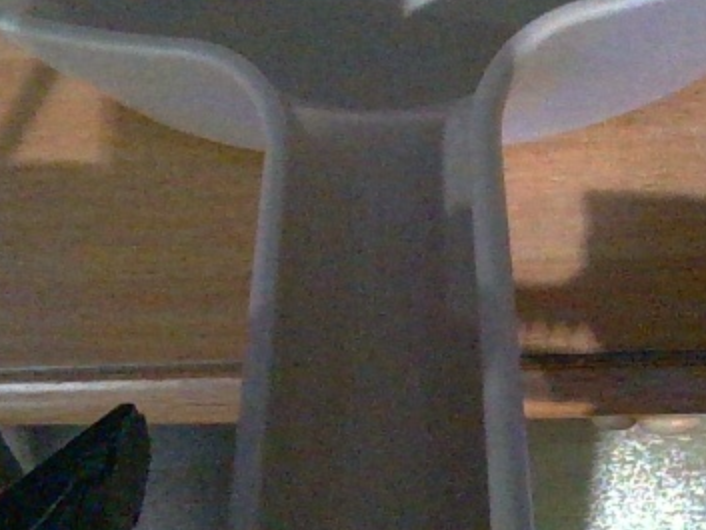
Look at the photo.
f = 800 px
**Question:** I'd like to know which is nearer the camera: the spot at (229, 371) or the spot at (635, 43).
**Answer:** spot at (635, 43)

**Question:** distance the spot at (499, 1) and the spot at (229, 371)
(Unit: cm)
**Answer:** 9.8

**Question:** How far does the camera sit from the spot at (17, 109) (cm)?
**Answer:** 18.5

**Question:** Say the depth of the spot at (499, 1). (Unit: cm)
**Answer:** 17.4

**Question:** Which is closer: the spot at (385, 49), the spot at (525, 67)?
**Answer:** spot at (525, 67)

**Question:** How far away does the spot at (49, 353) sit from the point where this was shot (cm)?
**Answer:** 16.9

